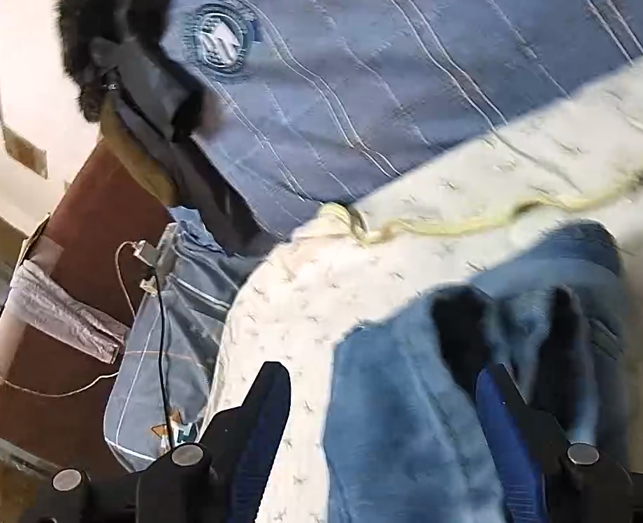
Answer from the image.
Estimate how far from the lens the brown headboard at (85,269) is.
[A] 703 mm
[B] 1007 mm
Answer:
B
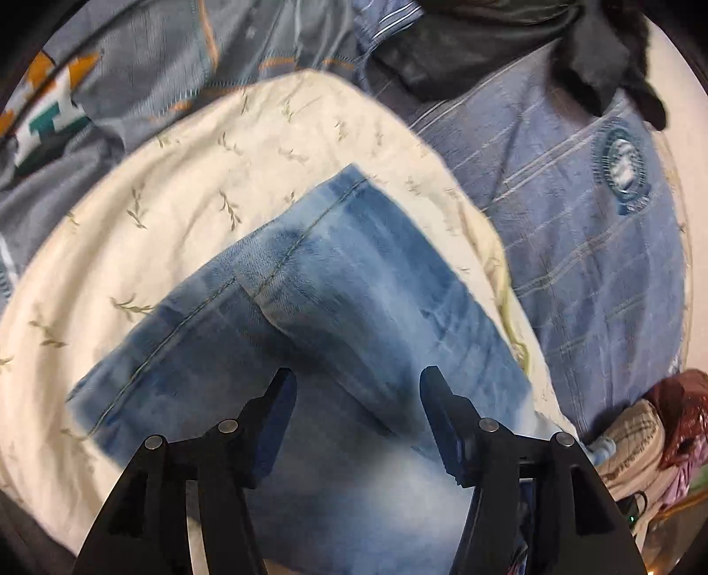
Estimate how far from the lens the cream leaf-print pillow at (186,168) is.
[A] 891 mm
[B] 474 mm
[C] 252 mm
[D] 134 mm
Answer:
D
